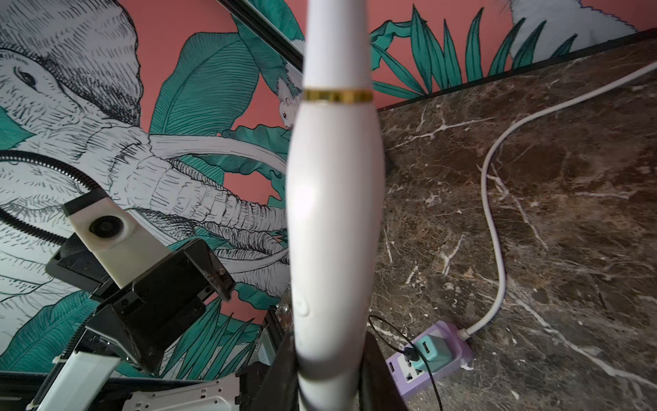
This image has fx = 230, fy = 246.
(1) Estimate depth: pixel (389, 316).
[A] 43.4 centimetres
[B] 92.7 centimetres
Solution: [A] 43.4 centimetres
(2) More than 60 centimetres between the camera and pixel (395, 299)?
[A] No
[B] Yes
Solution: [A] No
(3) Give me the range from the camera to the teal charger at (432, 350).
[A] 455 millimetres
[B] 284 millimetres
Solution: [B] 284 millimetres
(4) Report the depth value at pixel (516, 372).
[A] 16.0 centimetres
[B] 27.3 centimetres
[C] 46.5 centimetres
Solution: [B] 27.3 centimetres
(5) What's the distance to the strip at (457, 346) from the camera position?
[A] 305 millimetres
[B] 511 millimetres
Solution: [A] 305 millimetres
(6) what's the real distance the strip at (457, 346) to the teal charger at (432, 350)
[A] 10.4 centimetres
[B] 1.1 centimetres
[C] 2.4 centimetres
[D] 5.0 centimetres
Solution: [D] 5.0 centimetres
